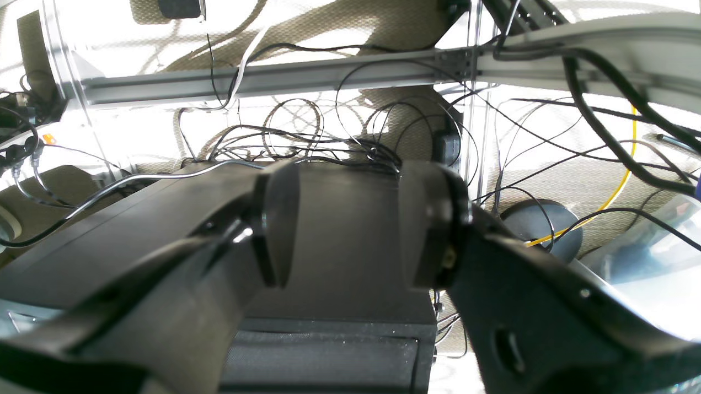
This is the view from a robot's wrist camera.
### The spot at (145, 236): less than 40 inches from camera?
Yes

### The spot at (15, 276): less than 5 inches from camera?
No

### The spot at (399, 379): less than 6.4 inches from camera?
No

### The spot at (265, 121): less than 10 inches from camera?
No

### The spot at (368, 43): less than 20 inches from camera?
No

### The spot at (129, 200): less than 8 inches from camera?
No

